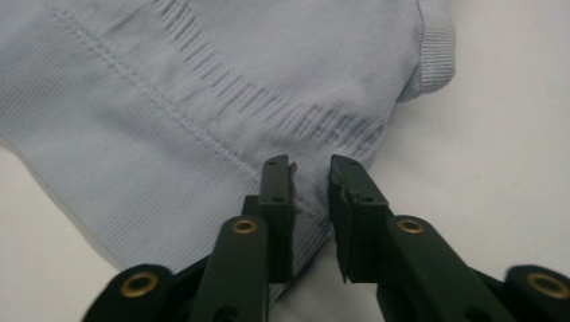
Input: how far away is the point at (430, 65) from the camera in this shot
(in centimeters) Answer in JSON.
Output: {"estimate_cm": 11.3}
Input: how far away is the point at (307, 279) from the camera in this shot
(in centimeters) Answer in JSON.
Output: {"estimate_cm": 11.6}
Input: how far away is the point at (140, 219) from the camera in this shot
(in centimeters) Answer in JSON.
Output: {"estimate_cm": 10.2}
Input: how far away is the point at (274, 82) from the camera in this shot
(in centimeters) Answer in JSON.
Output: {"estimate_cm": 12.6}
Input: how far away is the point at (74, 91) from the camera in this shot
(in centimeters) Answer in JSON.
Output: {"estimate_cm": 13.7}
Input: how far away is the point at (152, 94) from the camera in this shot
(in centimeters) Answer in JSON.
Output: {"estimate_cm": 12.5}
